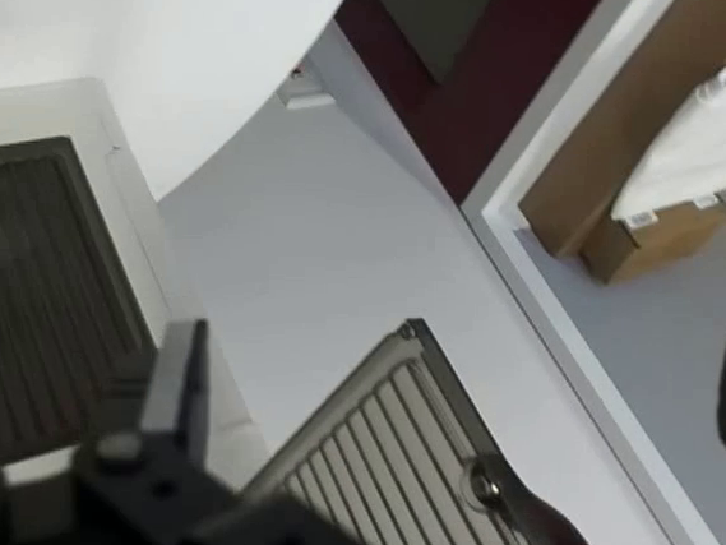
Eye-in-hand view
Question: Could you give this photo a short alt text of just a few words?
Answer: Tilted view of ribbed panels and cardboard

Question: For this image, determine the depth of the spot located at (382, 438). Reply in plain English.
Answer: 373 mm or so.

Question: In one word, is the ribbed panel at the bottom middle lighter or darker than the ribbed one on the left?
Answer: Lighter

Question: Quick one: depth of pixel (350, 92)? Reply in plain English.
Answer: It's about 1187 mm away.

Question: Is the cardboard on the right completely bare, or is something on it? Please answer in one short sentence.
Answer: It isn't bare, as something white is on it.

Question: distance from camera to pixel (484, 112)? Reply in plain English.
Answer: 995 mm or so.

